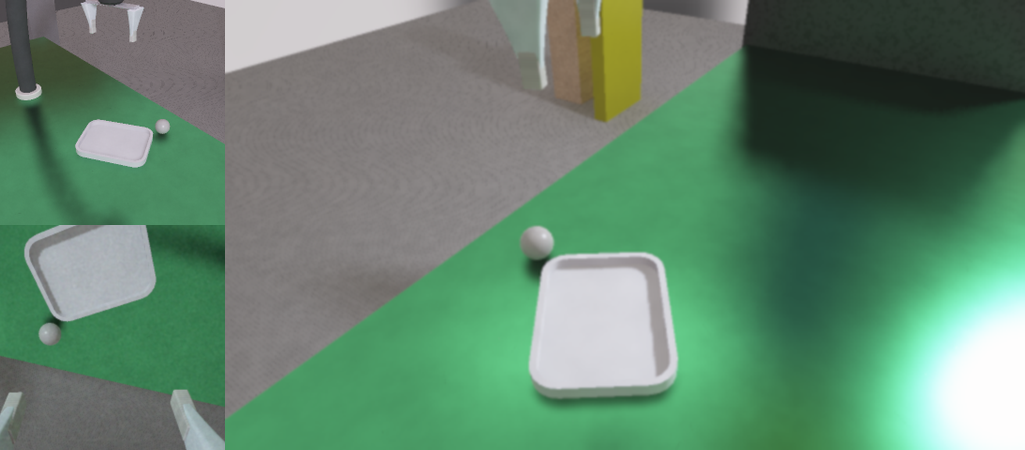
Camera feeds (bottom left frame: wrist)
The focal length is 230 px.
Range to the tray at pixel <93, 262>?
a) 85.1 centimeters
b) 40.6 centimeters
-> b
Which is farther out, the surface at <117, 400> or the ball at pixel <50, 333>?
a) the surface at <117, 400>
b) the ball at pixel <50, 333>
-> a
distance camera the surface at <102, 304>
a) 76.7 centimeters
b) 133.0 centimeters
c) 25.5 centimeters
d) 44.2 centimeters
-> d
Give me the depth of the surface at <173, 305>.
a) 14.9 centimeters
b) 45.5 centimeters
c) 26.1 centimeters
d) 8.5 centimeters
-> b
please estimate depth for the surface at <76, 225>
a) 37.9 centimeters
b) 66.9 centimeters
-> a
Guess how far the surface at <103, 432> is from the lens.
a) 127.8 centimeters
b) 334.0 centimeters
c) 206.6 centimeters
-> c
distance from camera to the surface at <7, 243>?
a) 8.7 centimeters
b) 14.3 centimeters
c) 38.7 centimeters
d) 23.5 centimeters
-> c
